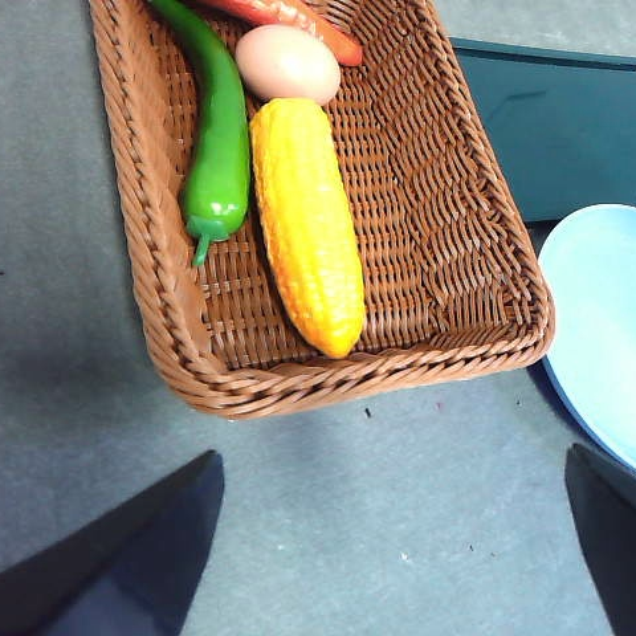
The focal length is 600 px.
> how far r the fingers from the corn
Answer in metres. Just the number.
0.181
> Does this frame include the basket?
yes
